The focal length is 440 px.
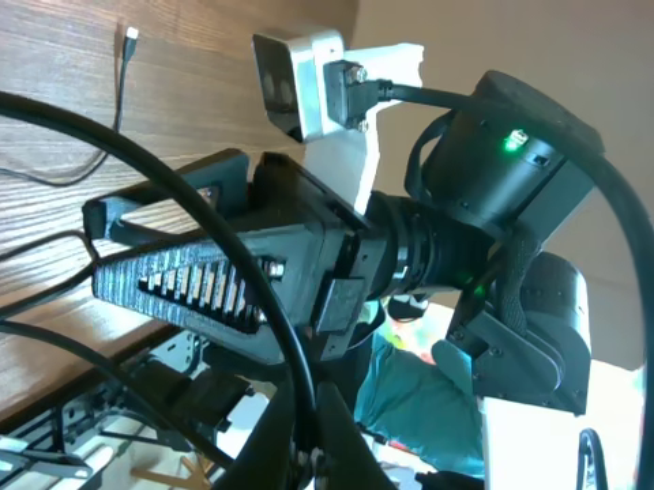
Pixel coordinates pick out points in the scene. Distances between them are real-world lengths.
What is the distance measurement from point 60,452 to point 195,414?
0.462ft

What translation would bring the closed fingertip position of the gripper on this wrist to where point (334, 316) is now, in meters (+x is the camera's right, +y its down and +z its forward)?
(0.007, -0.004, 0.089)

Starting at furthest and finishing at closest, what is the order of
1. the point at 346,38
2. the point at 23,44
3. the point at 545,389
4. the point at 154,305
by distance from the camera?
1. the point at 346,38
2. the point at 23,44
3. the point at 545,389
4. the point at 154,305

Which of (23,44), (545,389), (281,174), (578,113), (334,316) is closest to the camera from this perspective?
(334,316)

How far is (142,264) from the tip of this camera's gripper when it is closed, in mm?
84

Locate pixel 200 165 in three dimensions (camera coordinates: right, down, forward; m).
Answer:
(-0.060, -0.038, 0.208)

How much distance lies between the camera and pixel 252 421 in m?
0.44

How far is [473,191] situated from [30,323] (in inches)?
15.44

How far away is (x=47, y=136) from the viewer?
0.35 meters

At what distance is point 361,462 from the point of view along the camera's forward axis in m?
0.06

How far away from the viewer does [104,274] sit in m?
0.15

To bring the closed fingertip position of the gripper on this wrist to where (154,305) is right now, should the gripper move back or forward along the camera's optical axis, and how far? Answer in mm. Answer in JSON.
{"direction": "forward", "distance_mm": 62}

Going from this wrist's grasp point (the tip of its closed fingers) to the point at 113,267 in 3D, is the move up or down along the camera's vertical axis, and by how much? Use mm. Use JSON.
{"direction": "up", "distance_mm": 26}

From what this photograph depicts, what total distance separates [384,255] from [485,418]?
0.14 meters

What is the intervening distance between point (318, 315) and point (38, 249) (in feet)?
1.03

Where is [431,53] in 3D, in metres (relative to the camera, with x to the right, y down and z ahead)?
(0.182, -0.336, 0.780)

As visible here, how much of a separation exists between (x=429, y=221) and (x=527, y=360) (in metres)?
0.09

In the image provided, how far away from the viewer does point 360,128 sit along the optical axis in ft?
0.57

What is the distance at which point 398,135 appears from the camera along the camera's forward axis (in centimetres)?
83.9

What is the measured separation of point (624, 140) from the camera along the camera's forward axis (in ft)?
2.28

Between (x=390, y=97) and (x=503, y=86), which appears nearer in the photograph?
(x=390, y=97)

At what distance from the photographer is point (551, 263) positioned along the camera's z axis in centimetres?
26.1

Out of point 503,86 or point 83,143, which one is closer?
point 503,86

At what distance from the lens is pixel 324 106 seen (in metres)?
0.17

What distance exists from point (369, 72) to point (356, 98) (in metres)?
0.01

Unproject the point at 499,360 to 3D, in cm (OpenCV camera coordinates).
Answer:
(9.0, 6.0, 23.3)

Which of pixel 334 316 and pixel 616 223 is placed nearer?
pixel 334 316
